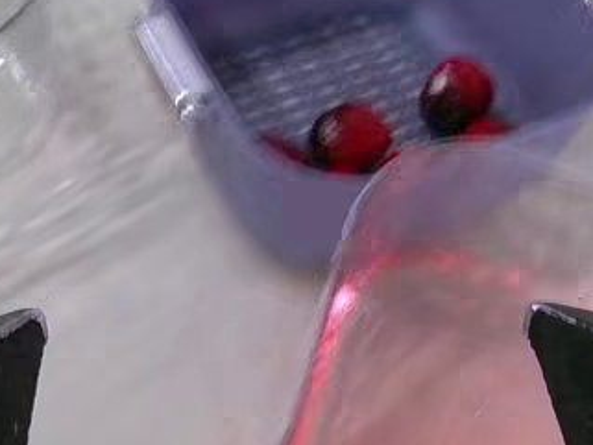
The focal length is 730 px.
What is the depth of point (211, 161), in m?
0.26
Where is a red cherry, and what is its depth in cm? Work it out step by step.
Position in the image: (459, 89)
Edge pixels: (425, 119), (485, 71)
Size in the image = sqrt((485 - 425)^2 + (119 - 71)^2) = 77 px
Actual size ≈ 3.0 cm
Distance = focal length * actual size / size in the image = 730 * 3.0 / 77 = 28.4 cm
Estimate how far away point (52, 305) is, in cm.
25.9
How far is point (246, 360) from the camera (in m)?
0.25
